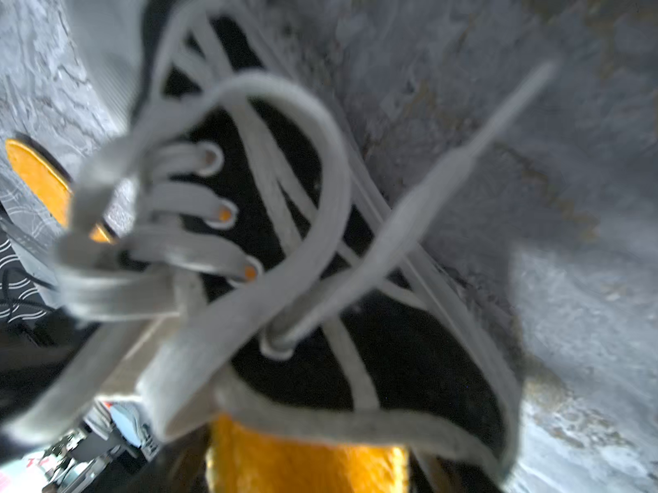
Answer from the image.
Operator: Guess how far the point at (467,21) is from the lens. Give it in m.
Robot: The camera is 0.085 meters from the point at (467,21).
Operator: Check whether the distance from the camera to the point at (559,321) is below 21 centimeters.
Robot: Yes
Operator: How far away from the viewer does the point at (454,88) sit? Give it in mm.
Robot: Roughly 94 millimeters.
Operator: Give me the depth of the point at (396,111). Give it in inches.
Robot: The depth is 4.1 inches.
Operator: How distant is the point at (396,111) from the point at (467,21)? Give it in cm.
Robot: Close to 3.0 centimeters.
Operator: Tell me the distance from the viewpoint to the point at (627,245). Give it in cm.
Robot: I'd say 9.4 centimeters.
